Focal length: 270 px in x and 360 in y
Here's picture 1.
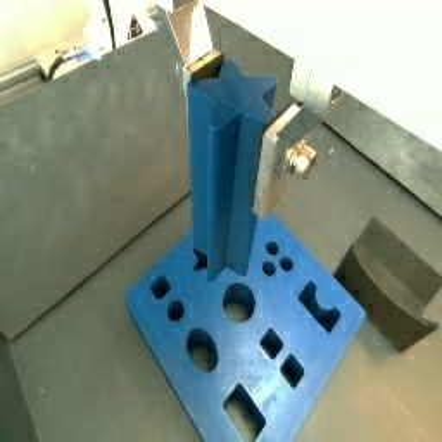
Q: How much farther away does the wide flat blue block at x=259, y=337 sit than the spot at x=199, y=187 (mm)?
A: Estimated 179 millimeters.
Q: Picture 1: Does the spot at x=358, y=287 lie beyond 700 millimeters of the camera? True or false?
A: false
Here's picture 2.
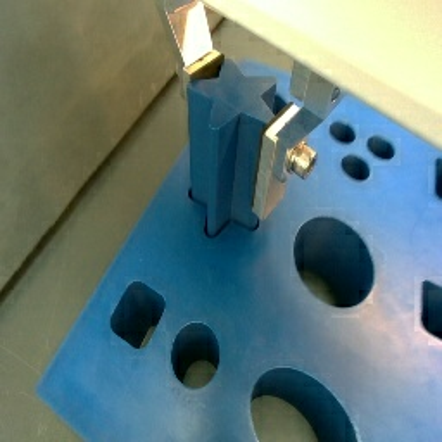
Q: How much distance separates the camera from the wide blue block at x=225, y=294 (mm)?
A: Roughly 136 millimeters from the viewpoint.
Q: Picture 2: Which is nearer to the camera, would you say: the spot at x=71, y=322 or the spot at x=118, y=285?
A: The spot at x=118, y=285, it seems.
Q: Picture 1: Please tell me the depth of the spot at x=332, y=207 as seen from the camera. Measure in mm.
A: The depth is 497 millimeters.
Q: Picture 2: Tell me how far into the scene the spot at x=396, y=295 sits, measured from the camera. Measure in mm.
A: I'd say 135 millimeters.
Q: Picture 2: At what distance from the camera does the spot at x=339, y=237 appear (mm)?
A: Roughly 161 millimeters.
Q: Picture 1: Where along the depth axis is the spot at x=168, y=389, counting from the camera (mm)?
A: Maybe 346 millimeters.
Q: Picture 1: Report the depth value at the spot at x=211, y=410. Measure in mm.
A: Close to 292 millimeters.
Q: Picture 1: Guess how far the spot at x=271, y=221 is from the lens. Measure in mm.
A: It's about 409 millimeters away.
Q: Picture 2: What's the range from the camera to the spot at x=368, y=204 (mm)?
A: I'd estimate 161 millimeters.
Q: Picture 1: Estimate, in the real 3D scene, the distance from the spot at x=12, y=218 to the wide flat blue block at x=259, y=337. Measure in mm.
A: About 339 millimeters apart.
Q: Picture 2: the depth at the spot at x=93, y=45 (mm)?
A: 226 millimeters.
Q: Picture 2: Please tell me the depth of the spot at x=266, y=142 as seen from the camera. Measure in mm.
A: Roughly 106 millimeters.
